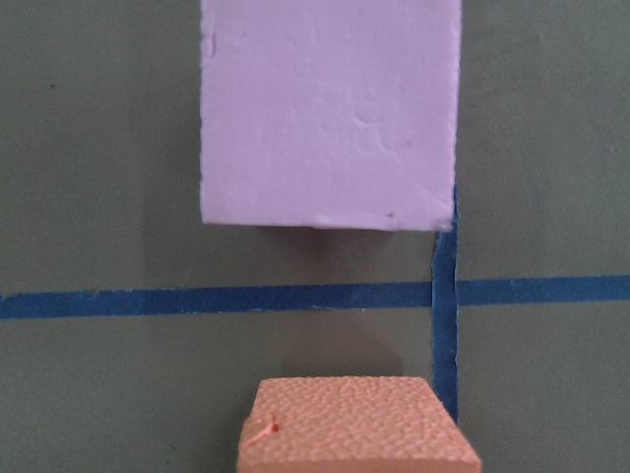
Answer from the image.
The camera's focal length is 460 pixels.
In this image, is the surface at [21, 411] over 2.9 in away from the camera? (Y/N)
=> Y
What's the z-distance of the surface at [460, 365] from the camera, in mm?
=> Roughly 179 mm from the viewpoint.
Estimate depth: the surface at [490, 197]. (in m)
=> It's about 0.174 m away.
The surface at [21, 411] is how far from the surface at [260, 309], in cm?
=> Straight line: 10.3 cm.
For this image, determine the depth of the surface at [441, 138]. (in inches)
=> Roughly 4.4 in.
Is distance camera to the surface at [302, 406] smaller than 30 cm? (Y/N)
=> Y
